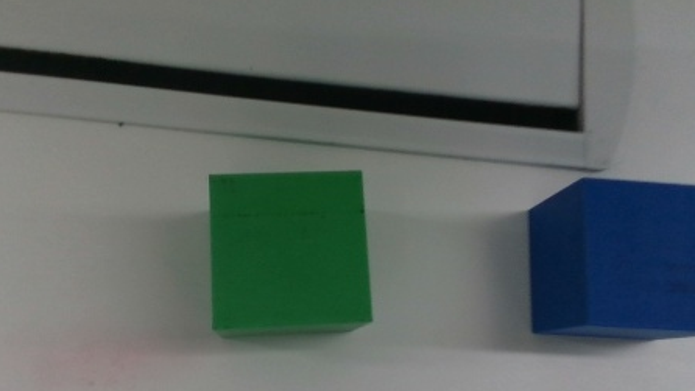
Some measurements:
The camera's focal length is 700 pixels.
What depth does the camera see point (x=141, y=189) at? 26.7 cm
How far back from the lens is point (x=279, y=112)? 28.0 cm
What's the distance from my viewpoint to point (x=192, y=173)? 27.0 cm
